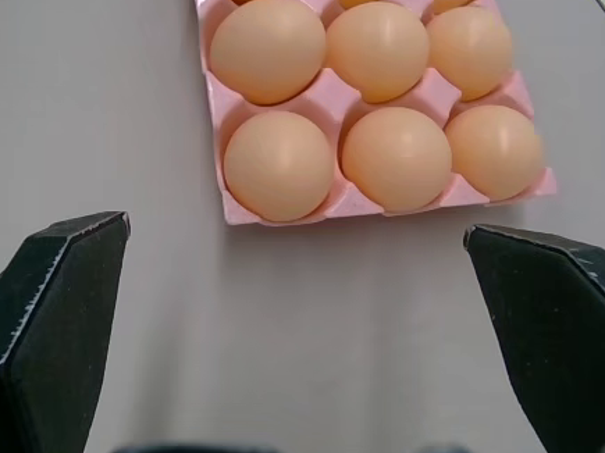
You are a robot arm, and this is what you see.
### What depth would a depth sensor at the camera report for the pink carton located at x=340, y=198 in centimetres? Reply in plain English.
I'd say 19.7 cm.

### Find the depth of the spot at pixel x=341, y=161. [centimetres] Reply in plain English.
Maybe 21.0 cm.

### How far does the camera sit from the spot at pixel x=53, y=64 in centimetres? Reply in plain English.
About 21.3 cm.

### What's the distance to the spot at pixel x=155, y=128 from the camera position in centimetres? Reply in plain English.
21.7 cm, roughly.

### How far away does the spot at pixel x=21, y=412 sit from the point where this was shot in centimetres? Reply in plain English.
Its depth is about 5.8 cm.

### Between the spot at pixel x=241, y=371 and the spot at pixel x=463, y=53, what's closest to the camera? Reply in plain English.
Looks like the spot at pixel x=241, y=371.

